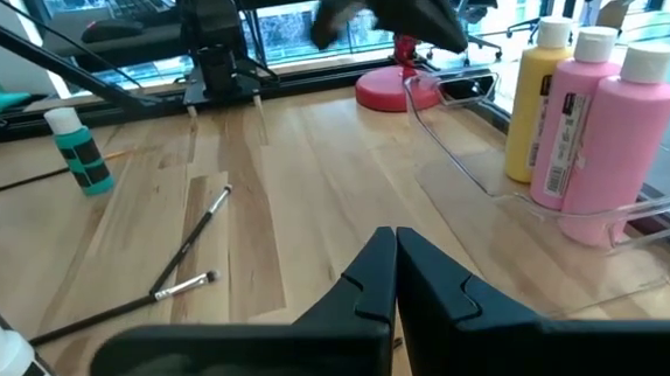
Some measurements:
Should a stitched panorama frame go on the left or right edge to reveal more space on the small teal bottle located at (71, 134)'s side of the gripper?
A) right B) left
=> B) left
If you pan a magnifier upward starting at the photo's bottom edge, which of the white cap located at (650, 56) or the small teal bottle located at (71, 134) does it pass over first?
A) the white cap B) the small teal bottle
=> B) the small teal bottle
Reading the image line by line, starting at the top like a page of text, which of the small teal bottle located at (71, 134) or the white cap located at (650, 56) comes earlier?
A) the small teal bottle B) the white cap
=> B) the white cap
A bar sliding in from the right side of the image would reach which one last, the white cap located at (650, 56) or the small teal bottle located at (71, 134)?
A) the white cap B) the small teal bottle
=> B) the small teal bottle
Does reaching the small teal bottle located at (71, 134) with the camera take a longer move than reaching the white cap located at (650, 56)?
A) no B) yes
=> B) yes
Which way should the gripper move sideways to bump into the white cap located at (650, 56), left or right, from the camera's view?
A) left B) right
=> B) right
